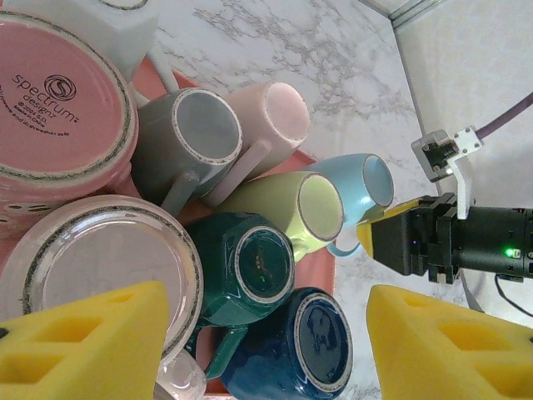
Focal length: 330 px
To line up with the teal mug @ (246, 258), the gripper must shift left.
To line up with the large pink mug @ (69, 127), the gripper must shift left.
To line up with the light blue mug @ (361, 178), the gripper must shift right.
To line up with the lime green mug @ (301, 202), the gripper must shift right.
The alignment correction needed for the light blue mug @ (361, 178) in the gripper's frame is 87 mm right and 63 mm down.
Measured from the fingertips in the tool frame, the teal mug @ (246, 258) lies 13 mm left, 52 mm down and 81 mm forward.
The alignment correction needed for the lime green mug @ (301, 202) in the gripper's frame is 23 mm right and 51 mm down.
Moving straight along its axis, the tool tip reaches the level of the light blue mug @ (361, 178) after 212 mm.
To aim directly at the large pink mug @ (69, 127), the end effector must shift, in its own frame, up.
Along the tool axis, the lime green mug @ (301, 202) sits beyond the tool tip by 145 mm.
